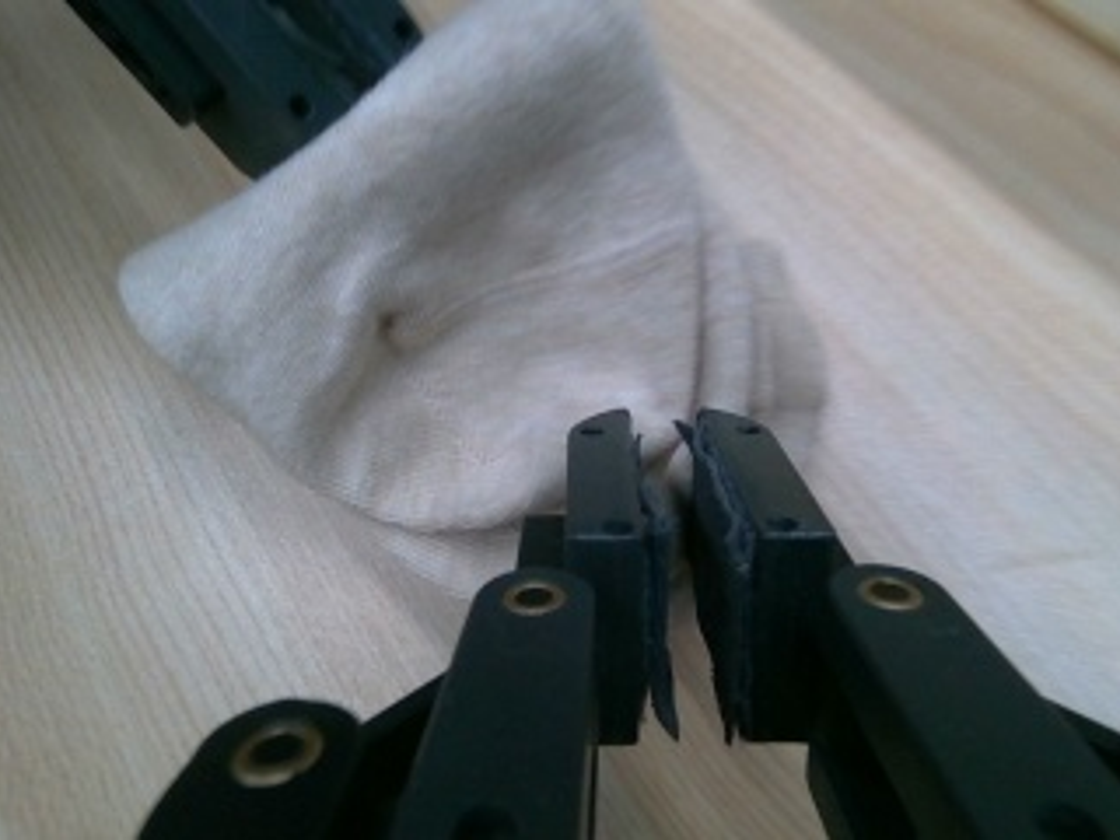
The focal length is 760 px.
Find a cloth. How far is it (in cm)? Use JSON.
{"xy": [477, 278], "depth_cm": 9.6}
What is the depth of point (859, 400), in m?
0.130
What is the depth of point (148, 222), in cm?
15.8
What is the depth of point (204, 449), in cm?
13.7
